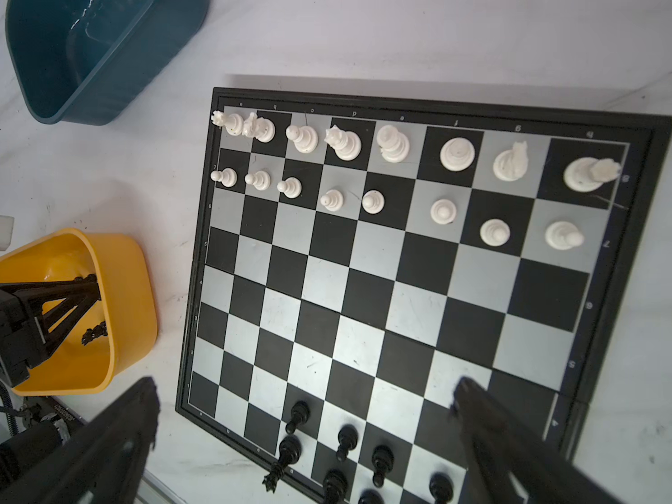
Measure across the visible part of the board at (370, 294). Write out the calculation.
Physical size ≈ 31.9 cm
Opposite edges: (191, 274), (613, 322)
Size in pixels = √((613 - 191)² + (322 - 274)²) = 425 px
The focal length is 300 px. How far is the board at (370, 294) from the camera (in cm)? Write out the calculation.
Distance = focal length × physical size / size in pixels = 300 × 31.9 / 425 = 22.5 cm
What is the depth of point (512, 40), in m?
0.206
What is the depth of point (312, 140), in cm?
24.1
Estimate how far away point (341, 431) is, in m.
0.244
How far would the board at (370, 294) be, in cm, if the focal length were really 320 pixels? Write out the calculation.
Distance = focal length × physical size / size in pixels = 320 × 31.9 / 425 = 24.0 cm
